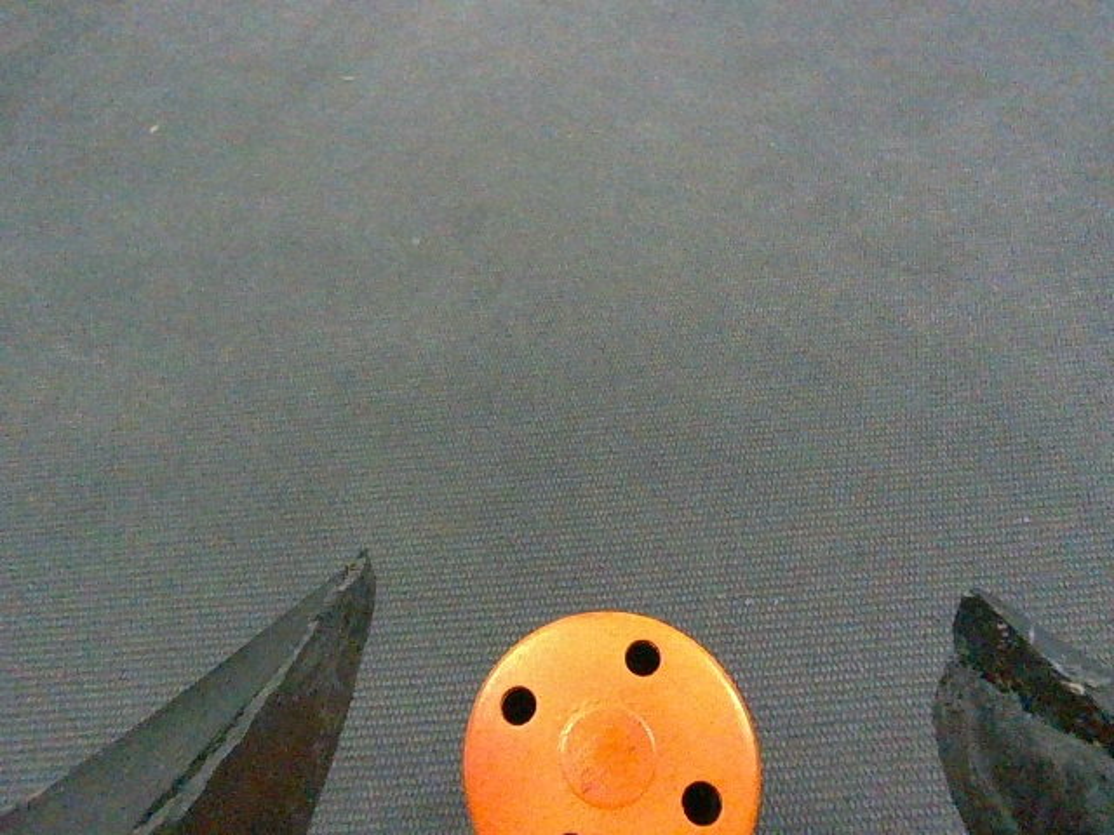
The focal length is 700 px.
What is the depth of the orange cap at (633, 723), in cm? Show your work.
True size: about 4.4 cm
Edge pixels: (469, 723), (752, 723)
Apparent size = 752 - 469 = 283 px
Distance from the camera = focal length * true size / apparent size = 700 * 4.4 / 283 = 10.9 cm
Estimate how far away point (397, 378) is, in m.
0.257
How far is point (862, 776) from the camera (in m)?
0.172
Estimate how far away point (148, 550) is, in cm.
22.2
